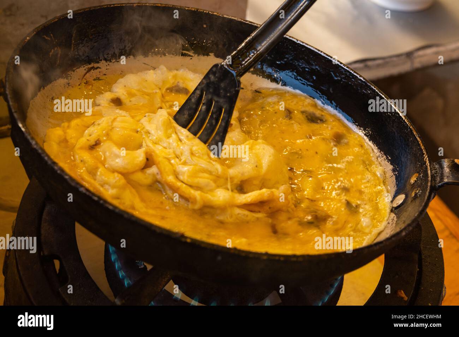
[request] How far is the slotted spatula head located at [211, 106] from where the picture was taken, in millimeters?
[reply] 498 millimeters
